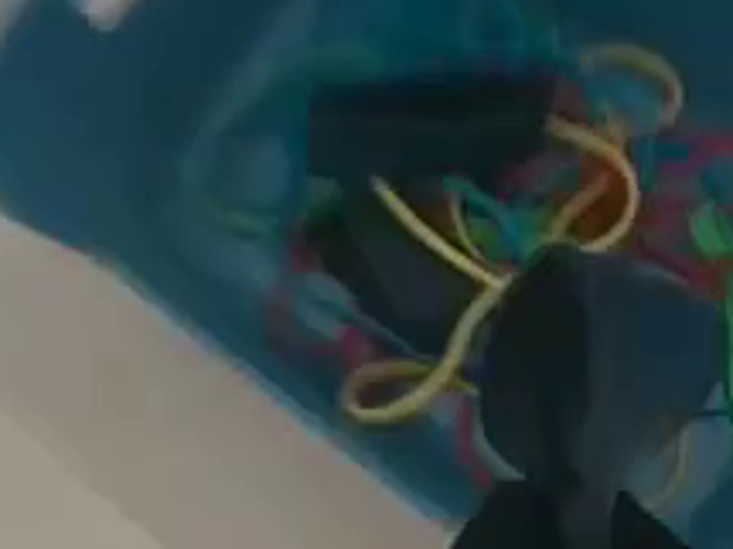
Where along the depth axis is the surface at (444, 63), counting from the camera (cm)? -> 30.4 centimeters
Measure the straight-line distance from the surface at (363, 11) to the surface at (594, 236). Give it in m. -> 0.096 meters
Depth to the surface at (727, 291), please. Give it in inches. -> 10.7 inches
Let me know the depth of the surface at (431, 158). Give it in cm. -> 27.1 centimeters
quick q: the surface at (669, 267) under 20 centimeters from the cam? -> no
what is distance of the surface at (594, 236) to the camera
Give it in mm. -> 275 millimeters
